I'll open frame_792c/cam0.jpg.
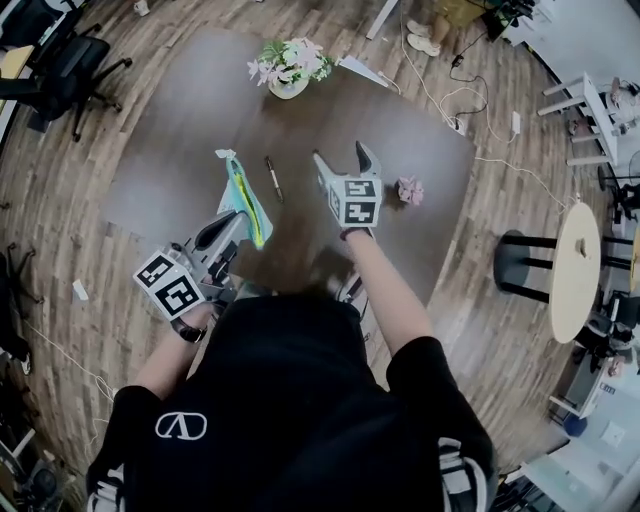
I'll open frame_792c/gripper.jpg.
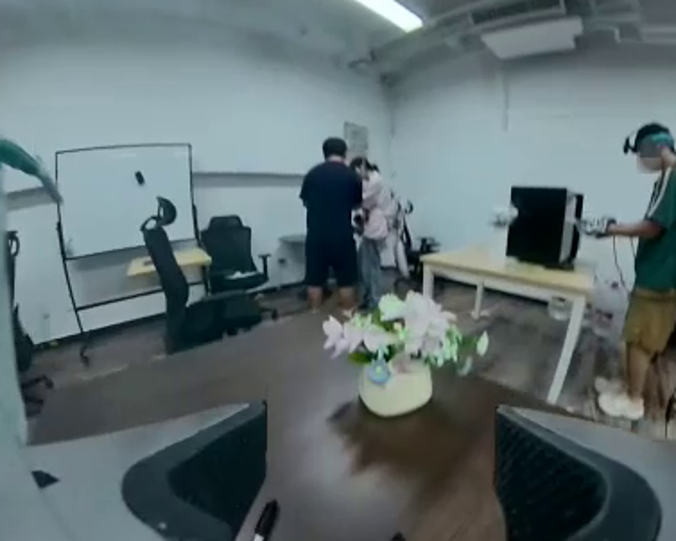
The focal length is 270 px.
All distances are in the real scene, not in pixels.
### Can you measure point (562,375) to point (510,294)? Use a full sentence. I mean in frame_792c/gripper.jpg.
The actual distance between point (562,375) and point (510,294) is close to 2.1m.

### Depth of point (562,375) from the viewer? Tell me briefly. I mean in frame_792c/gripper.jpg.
The depth of point (562,375) is 1.1m.

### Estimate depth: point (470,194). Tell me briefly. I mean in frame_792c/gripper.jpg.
The estimated depth of point (470,194) from the camera is 3.1m.

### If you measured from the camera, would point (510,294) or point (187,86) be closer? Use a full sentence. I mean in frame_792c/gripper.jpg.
Between point (187,86) and point (510,294), the nearer to the camera turns out to be point (187,86).

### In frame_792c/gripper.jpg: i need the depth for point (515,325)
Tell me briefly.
Measured from the camera, point (515,325) is 2.2m away.

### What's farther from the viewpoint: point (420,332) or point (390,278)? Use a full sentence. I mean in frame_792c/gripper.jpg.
Of the pair point (420,332) and point (390,278), the one farther out is point (390,278).

